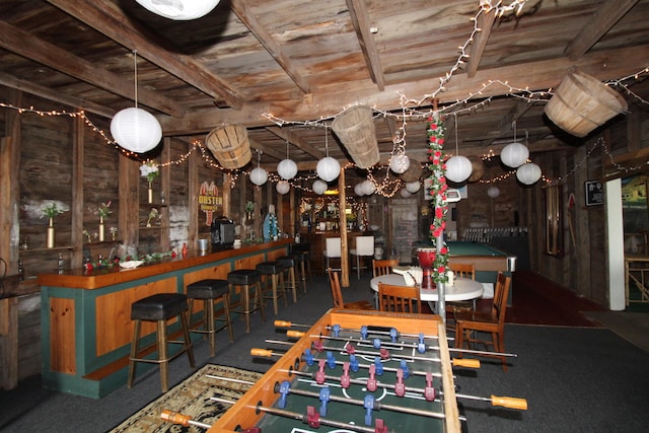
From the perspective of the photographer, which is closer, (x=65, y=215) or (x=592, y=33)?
(x=592, y=33)

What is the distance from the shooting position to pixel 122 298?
3.04m

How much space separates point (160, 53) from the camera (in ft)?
8.31

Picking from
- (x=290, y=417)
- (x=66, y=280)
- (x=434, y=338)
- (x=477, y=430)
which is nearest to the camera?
(x=290, y=417)

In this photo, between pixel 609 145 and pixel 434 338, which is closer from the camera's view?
pixel 434 338

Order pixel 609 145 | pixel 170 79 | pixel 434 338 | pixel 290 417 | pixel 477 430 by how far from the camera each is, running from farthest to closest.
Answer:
pixel 609 145 → pixel 170 79 → pixel 477 430 → pixel 434 338 → pixel 290 417

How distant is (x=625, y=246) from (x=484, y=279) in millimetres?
4443

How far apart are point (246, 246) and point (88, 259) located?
217 centimetres

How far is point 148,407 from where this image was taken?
98.6 inches

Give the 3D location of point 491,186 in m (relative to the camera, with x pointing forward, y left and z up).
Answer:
(9.55, -5.18, 0.95)

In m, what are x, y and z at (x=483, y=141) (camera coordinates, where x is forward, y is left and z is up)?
(6.21, -3.21, 1.52)

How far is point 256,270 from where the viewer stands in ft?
14.6

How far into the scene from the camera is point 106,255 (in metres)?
3.85

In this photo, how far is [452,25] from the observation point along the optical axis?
7.70 ft

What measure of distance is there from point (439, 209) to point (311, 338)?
195 centimetres

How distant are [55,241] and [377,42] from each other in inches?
148

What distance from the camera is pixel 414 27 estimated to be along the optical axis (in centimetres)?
236

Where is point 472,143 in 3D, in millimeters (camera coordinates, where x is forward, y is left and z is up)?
(6418, -3079, 1524)

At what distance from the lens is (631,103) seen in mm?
4137

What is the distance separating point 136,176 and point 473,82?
4.30m

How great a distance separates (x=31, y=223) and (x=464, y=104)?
5.06 meters

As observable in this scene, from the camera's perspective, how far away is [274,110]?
365 cm
